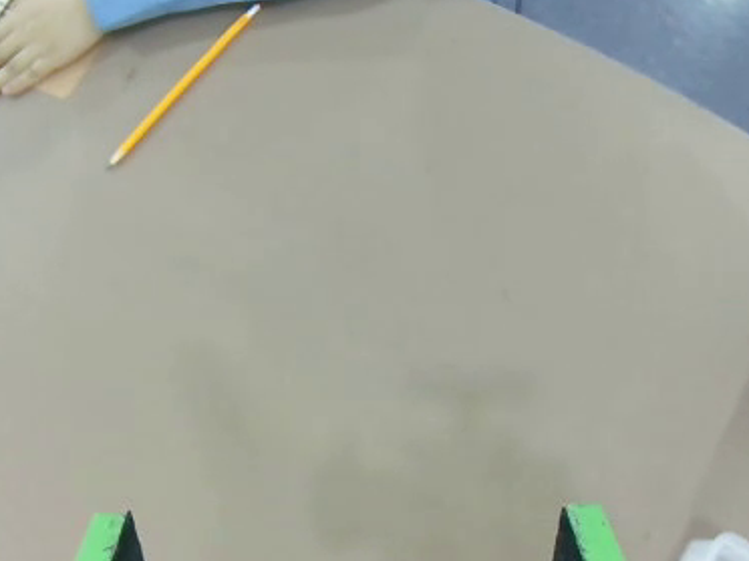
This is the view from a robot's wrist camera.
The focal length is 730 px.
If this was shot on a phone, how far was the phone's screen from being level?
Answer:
15°
